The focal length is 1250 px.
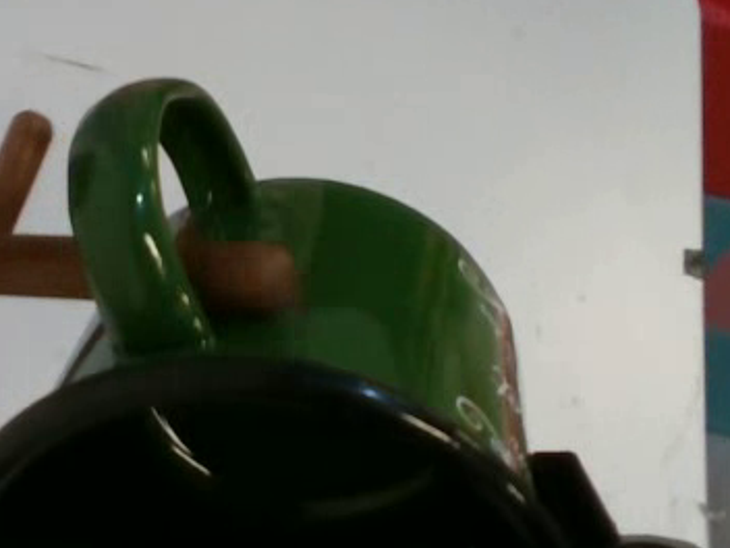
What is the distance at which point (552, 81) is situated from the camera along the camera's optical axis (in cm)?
63.6

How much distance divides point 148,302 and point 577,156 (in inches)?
19.39

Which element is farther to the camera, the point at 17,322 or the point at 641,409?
the point at 641,409

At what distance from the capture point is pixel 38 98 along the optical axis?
562 millimetres

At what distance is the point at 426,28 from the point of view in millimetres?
637

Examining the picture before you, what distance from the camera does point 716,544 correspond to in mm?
1200

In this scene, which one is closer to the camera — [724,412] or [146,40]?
[146,40]

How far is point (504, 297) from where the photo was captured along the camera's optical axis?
559 millimetres

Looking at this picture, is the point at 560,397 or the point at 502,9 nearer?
the point at 560,397

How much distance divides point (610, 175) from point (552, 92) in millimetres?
54

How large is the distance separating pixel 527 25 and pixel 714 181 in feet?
1.140

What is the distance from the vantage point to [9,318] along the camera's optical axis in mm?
500

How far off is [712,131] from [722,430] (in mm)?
442

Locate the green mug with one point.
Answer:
(378, 316)

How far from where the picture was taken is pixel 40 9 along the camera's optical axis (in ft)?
1.933

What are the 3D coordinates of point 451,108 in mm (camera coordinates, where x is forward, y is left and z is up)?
(611, -41, 80)

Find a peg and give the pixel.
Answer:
(237, 268)

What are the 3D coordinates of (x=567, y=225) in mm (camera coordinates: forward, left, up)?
(589, -93, 23)

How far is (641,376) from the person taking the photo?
55.2 cm
